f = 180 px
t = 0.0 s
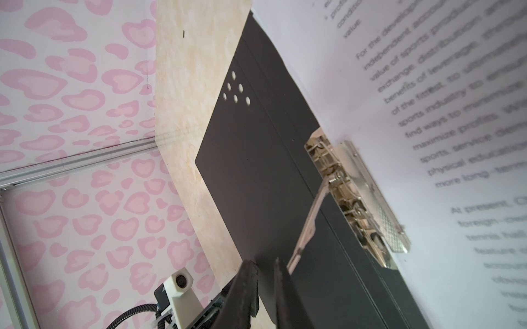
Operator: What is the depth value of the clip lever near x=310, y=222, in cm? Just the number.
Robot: 16.7
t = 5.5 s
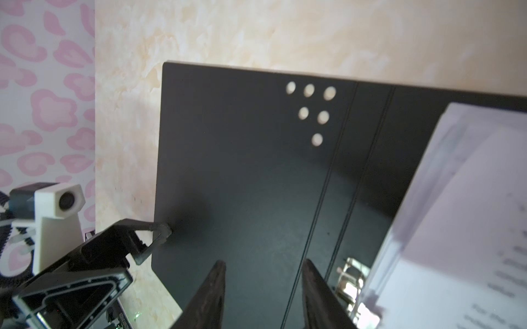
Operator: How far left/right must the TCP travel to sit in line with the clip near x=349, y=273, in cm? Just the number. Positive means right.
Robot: 6.2
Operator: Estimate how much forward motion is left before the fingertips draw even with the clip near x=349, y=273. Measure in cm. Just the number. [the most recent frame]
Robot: 1.9
